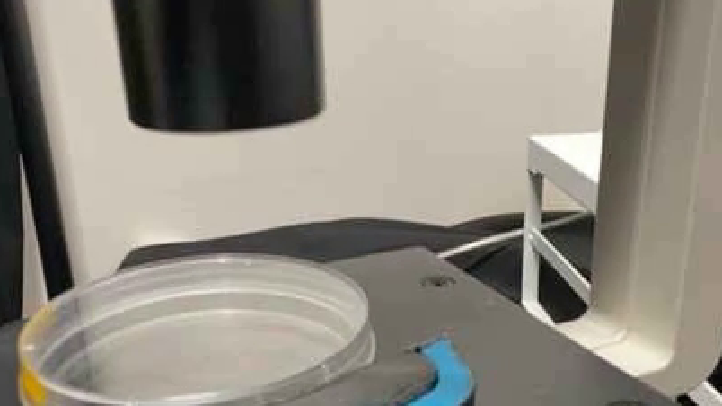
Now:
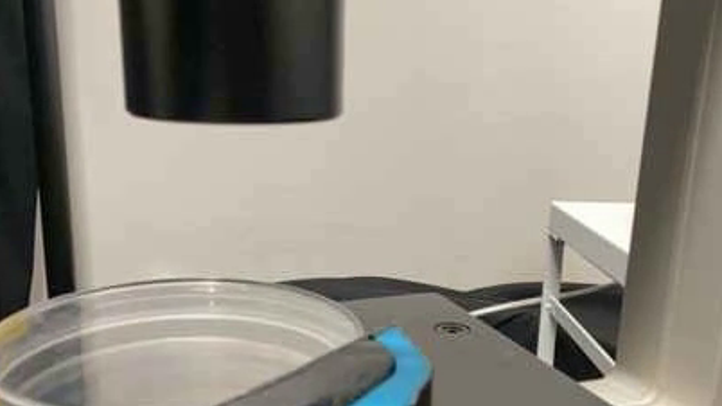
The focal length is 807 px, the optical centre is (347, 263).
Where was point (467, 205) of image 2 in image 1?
[448, 142]
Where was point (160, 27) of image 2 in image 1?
[156, 48]
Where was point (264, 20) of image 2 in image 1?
[250, 36]
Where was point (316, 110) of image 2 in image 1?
[303, 107]
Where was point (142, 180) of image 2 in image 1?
[124, 138]
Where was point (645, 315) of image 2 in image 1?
[614, 260]
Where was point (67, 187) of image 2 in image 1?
[49, 151]
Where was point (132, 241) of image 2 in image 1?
[118, 200]
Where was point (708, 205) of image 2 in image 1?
[664, 159]
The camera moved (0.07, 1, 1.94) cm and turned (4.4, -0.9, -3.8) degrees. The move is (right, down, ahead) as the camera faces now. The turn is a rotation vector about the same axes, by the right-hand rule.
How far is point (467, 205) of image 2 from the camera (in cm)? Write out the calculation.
Same point in image 1: (448, 142)
Lens distortion: small
Corrected for the turn = (448, 142) rotated by (-4.4, 0.9, 3.8) degrees = (466, 212)
Disparity in y = 212 − 205 = 7 px, too small to triangulate
Depth by eye ≈ 117.6 cm
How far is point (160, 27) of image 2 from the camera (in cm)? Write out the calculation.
Same point in image 1: (156, 48)
Lens distortion: small
Corrected for the turn = (156, 48) rotated by (-4.4, 0.9, 3.8) degrees = (185, 102)
Disparity in y = 102 − 27 = 75 px
Pixels from centre = 102 − 263 = -161 px
Depth = (focal length × move down − pixels from centre × move ahead) / disparity = (807 × 1 − (-161) × 1.94) / 75 = (807 − (-312.34)) / 75 = 1119.34 / 75 = 14.9 cm
